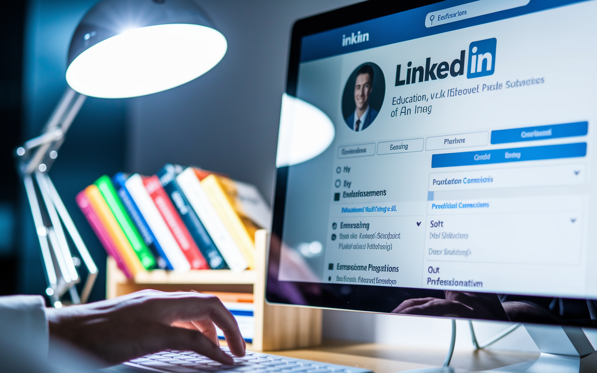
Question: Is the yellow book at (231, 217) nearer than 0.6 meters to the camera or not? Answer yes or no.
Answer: No

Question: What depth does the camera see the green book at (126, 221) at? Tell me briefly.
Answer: It's roughly 1.31 meters from the lens.

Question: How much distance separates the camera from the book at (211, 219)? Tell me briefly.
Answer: It's roughly 1.23 meters from the lens.

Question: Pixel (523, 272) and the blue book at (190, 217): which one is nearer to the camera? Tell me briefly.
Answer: The nearer one is pixel (523, 272).

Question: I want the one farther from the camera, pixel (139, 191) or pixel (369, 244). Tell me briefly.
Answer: Pixel (139, 191) is further away.

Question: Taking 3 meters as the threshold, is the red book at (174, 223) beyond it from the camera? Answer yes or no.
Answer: No

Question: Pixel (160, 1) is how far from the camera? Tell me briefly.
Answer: 1.07 meters from the camera.

